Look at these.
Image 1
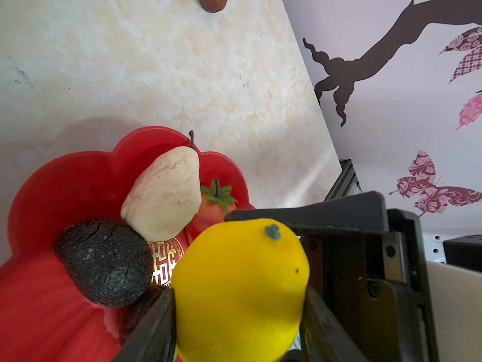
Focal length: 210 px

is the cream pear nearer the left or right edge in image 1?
left
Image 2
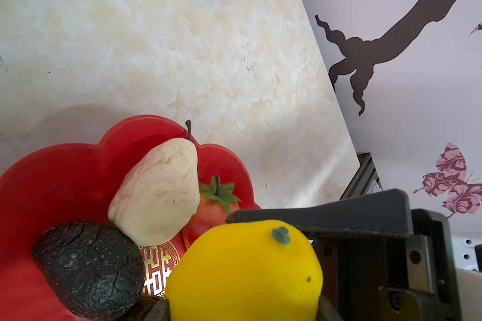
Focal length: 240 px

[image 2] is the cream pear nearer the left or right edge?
left
